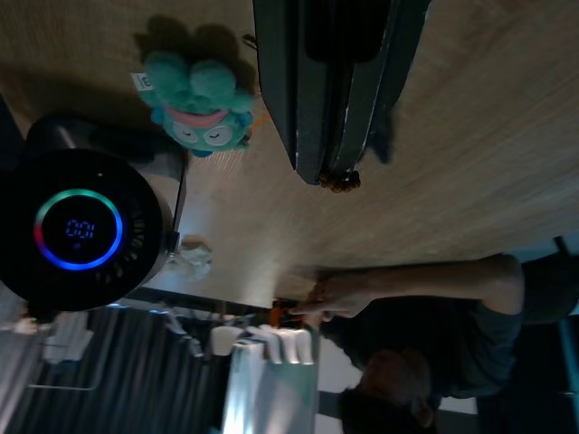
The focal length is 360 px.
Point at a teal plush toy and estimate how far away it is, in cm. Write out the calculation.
Location: (197, 103)
Edge pixels: (140, 96), (251, 117)
Span in pixels = sqrt((251 - 140)^2 + (117 - 96)^2) = 113 px
True span: about 8.2 cm
Depth = focal length * true span / span in pixels = 360 * 8.2 / 113 = 26.1 cm
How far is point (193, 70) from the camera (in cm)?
23.4
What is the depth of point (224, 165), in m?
0.374
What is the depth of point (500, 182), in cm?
37.1
